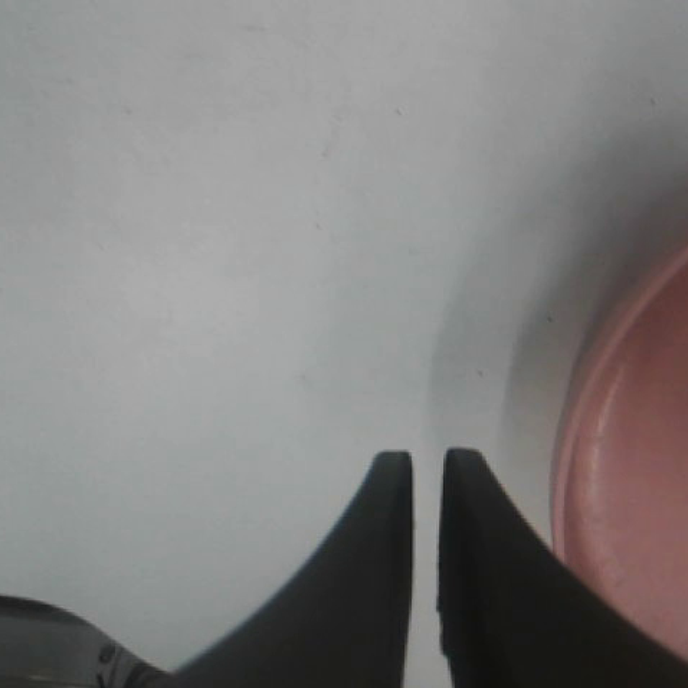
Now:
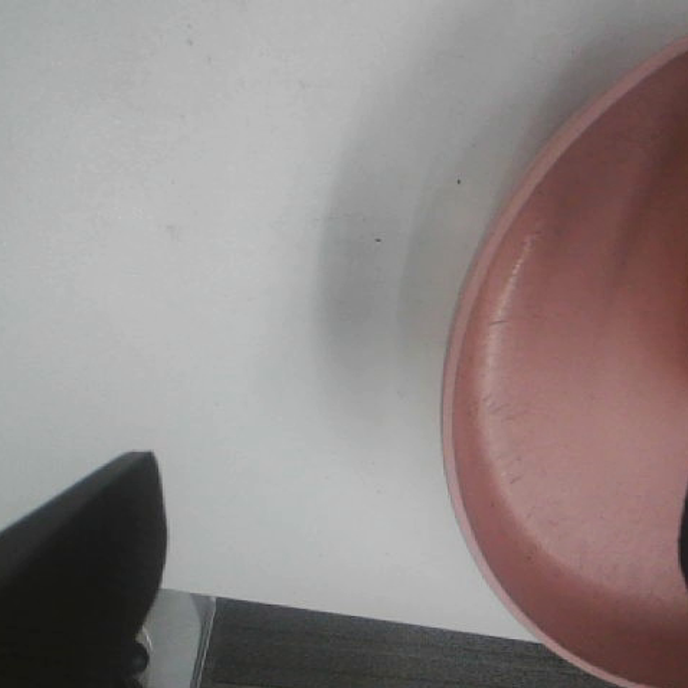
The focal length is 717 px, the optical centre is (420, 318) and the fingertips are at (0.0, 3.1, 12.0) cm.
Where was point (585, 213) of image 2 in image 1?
[669, 342]
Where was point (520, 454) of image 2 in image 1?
[623, 557]
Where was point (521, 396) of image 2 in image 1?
[623, 508]
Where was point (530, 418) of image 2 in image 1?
[630, 524]
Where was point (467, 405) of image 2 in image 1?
[572, 516]
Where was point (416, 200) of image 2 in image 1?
[513, 337]
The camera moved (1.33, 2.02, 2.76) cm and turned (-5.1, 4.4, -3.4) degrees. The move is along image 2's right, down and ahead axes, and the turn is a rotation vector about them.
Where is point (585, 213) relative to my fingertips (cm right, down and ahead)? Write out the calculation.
In image 1: (669, 342)
Lens distortion: small
With the camera's turn undone = (669, 342) rotated by (5.1, -4.4, 3.4) degrees = (609, 291)
Disparity in y = 291 − 213 = 78 px
Pixels from centre = 291 − 318 = -27 px
Depth = (focal length × move down − pixels from centre × move ahead) / disparity = (717 × 2.02 − (-27) × 2.76) / 78 = (1448.34 − (-74.52)) / 78 = 1522.86 / 78 = 19.5 cm
Right of the camera = (x − centre x) × depth / focal length = (585 − 420) × 19.5 / 717 = 4.5 cm
Down from the camera = (y − centre y) × depth / focal length = (213 − 318) × 19.5 / 717 = -2.9 cm
Offset = (right, down, depth) − fingertips = (4.5, -2.9, 19.5) − (0.0, 3.1, 12.0) = (4.5, -6.0, 7.5) cm
Would the fingertips close on that exact spot? no
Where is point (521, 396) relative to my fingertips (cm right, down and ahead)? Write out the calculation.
In image 1: (623, 508)
Lens distortion: small
With the camera's turn undone = (623, 508) rotated by (5.1, -4.4, 3.4) degrees = (552, 448)
Disparity in y = 448 − 396 = 52 px
Pixels from centre = 448 − 318 = 130 px
Depth = (focal length × move down − pixels from centre × move ahead) / disparity = (717 × 2.02 − 130 × 2.76) / 52 = (1448.34 − 358.8) / 52 = 1089.54 / 52 = 21.0 cm
Right of the camera = (x − centre x) × depth / focal length = (521 − 420) × 21.0 / 717 = 3.0 cm
Down from the camera = (y − centre y) × depth / focal length = (396 − 318) × 21.0 / 717 = 2.3 cm
Offset = (right, down, depth) − fingertips = (3.0, 2.3, 21.0) − (0.0, 3.1, 12.0) = (3.0, -0.8, 9.0) cm
Would the fingertips close on that exact spot? no
